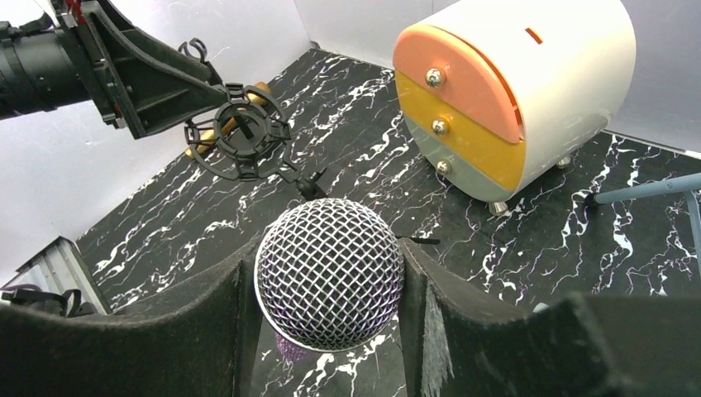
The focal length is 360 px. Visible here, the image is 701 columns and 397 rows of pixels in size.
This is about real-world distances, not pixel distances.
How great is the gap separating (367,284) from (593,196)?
0.489 metres

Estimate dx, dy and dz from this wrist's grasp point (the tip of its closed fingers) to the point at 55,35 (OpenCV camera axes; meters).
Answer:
(-0.210, -0.140, 0.112)

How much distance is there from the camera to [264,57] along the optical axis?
0.885 m

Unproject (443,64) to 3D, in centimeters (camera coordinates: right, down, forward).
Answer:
(9.9, -14.8, 38.4)

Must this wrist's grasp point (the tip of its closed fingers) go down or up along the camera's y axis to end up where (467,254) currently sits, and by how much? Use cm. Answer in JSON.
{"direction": "down", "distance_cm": 5.3}

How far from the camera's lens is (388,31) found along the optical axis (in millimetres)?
747

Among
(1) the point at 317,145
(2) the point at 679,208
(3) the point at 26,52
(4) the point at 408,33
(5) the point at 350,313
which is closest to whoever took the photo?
(5) the point at 350,313

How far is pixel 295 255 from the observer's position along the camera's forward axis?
0.103 meters

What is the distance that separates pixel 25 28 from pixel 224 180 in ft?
1.482

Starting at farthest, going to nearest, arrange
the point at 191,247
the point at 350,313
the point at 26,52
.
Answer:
1. the point at 191,247
2. the point at 26,52
3. the point at 350,313

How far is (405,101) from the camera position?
0.519 metres

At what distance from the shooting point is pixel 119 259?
652 mm

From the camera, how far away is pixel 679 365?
31 millimetres

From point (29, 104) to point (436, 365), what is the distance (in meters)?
0.347

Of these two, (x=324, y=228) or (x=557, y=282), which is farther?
(x=557, y=282)

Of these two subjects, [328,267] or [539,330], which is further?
[328,267]

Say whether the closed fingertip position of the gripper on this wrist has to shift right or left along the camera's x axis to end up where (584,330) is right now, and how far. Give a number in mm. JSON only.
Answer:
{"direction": "right", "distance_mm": 31}

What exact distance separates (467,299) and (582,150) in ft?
1.875

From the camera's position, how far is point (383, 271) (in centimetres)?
10.5

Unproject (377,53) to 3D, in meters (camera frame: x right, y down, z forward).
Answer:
(0.059, -0.337, 0.809)

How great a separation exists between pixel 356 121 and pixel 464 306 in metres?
0.662

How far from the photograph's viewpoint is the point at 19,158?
2.034ft

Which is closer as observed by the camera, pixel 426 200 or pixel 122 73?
pixel 122 73

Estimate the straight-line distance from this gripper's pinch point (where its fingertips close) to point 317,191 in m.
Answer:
0.471

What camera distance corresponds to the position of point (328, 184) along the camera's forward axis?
24.81 inches

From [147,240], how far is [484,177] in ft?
1.949

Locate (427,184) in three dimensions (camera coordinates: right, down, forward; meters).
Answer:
(0.122, -0.028, 0.574)
